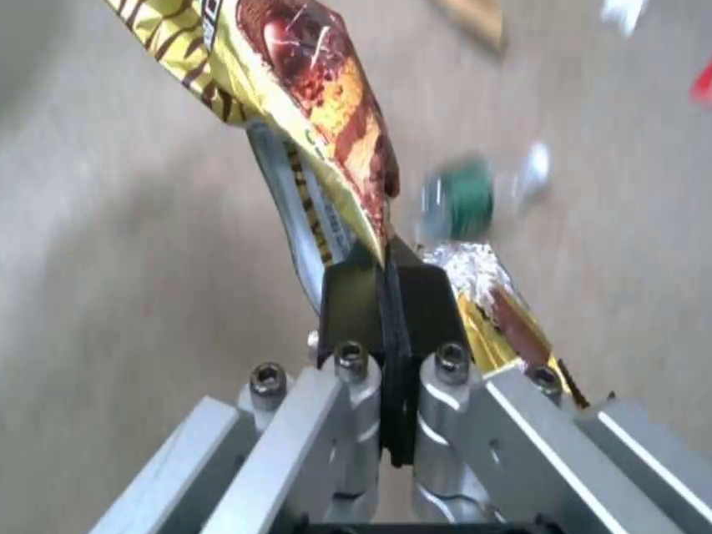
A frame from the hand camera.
Operator: am i right that the spot at (146, 138) is further from camera than the spot at (274, 269)
Yes or no?
Robot: Yes
Operator: how far away is the spot at (568, 303) from the camera in this shot
Answer in a sentence.
Robot: The distance from the camera to the spot at (568, 303) is 39.6 centimetres.
Operator: Camera-to-spot at (44, 501) range? Answer in a sentence.
Robot: The camera is separated from the spot at (44, 501) by 32.4 centimetres.
